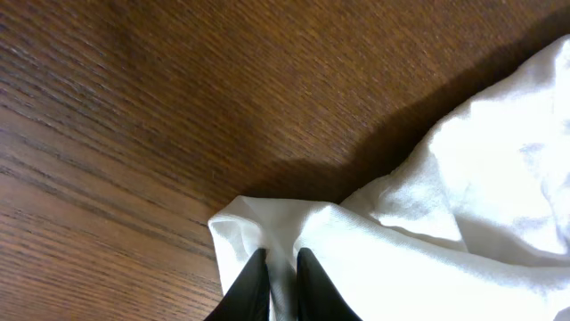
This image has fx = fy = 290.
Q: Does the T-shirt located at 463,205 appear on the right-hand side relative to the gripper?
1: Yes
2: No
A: 1
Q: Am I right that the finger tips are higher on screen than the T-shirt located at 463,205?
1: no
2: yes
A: 1
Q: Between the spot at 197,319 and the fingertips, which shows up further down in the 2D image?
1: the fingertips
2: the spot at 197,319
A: 2
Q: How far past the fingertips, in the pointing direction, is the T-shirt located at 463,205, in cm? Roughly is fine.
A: 4 cm
